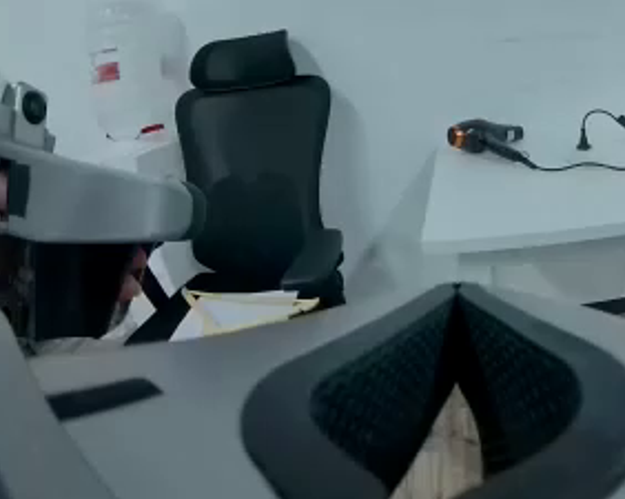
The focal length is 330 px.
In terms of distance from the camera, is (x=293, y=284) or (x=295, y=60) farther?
(x=295, y=60)

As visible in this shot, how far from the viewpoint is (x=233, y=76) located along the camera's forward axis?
3.227 ft

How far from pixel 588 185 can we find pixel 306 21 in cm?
93.5

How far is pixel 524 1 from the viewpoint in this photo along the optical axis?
2.042 ft

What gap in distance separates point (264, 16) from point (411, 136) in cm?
62.4

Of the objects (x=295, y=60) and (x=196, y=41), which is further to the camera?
(x=196, y=41)

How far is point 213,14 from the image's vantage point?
1041mm

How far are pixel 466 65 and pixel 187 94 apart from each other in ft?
2.946

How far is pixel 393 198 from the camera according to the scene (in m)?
1.089

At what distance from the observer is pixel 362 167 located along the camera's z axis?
1.079 metres

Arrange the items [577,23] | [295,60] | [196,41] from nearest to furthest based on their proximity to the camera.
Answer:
1. [577,23]
2. [295,60]
3. [196,41]

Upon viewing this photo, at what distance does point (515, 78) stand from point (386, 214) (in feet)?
2.007

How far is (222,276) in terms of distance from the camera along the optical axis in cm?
123.0

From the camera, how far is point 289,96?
96.1 centimetres

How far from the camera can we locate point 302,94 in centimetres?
94.6

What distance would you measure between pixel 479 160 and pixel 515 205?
30.5cm

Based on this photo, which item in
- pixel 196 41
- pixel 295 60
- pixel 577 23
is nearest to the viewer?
pixel 577 23

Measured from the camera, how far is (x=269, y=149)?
3.321 ft

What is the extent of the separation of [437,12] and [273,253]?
0.871 m

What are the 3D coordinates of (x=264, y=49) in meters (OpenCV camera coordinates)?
(-0.179, -0.558, 0.924)

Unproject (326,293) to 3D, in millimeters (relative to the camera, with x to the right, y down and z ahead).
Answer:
(29, 93, 765)

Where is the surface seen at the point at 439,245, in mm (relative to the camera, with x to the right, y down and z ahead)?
(169, 0, 450)
